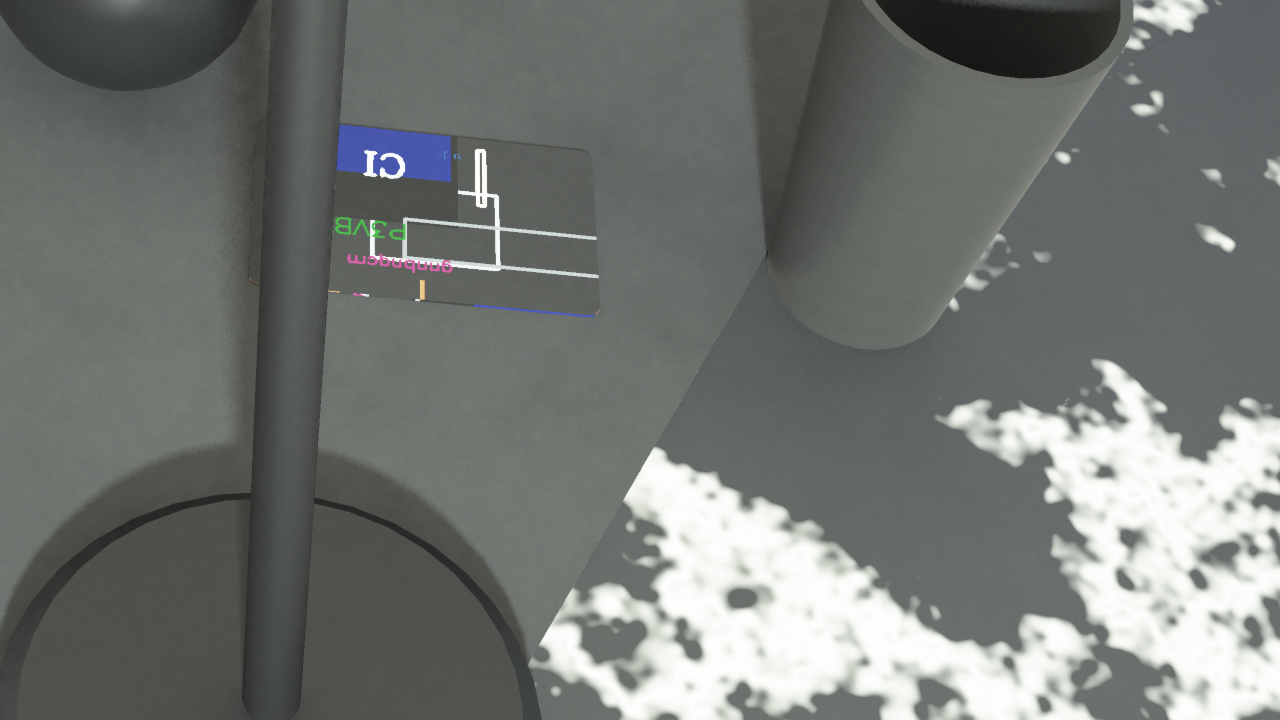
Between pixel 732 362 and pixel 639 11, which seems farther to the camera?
pixel 639 11

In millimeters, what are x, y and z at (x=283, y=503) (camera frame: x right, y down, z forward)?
(-66, 27, 476)

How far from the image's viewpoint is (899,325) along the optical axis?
63.3 cm

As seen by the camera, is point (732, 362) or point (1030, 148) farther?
point (732, 362)

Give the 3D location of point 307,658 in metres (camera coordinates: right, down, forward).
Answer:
(-0.069, 0.062, 0.532)

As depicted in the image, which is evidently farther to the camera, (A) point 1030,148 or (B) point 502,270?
(B) point 502,270

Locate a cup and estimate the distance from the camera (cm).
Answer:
(924, 150), 57.3 cm

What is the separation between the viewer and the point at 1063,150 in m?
0.70

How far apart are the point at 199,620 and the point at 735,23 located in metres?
0.25

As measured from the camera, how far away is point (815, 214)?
0.61m

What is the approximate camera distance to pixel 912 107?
0.56 m

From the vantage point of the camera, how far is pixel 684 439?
61.2 centimetres

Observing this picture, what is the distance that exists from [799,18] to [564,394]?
0.506 ft

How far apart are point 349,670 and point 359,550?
0.098ft

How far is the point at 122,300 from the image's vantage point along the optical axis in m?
0.60

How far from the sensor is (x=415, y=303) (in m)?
0.62

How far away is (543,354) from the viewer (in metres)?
0.62

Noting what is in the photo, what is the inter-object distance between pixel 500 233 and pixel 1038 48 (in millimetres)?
139
